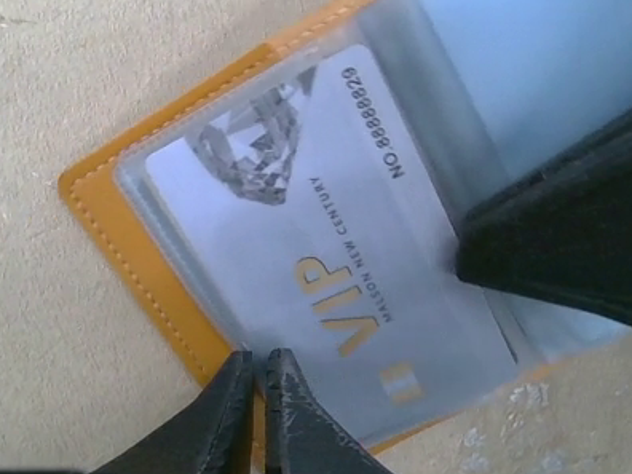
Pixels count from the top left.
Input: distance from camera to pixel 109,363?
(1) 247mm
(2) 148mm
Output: 2
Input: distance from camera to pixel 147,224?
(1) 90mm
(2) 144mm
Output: 2
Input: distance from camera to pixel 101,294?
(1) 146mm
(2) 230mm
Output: 1
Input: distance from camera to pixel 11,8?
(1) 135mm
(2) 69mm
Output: 1
